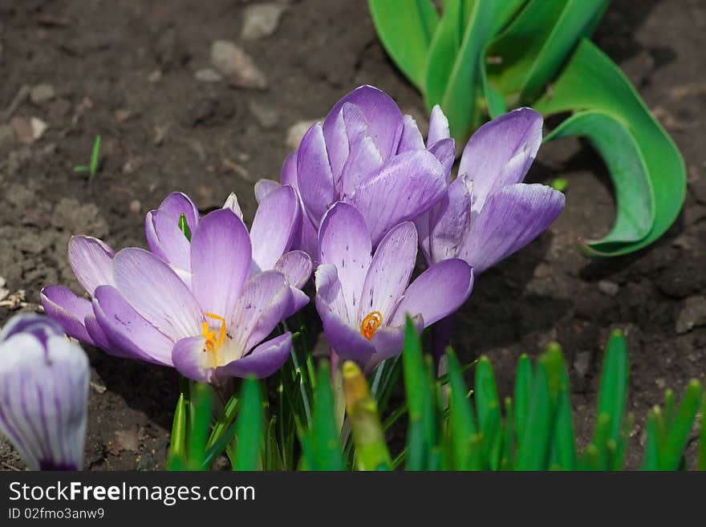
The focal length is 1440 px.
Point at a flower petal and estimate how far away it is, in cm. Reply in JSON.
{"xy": [346, 252], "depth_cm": 41.1}
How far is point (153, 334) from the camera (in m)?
0.406
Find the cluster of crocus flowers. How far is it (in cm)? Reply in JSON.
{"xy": [192, 289], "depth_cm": 41.2}
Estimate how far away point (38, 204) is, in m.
0.538
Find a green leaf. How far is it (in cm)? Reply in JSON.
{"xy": [622, 153], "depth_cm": 54.4}
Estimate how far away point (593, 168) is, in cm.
59.4
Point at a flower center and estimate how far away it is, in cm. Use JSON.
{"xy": [213, 335], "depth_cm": 40.5}
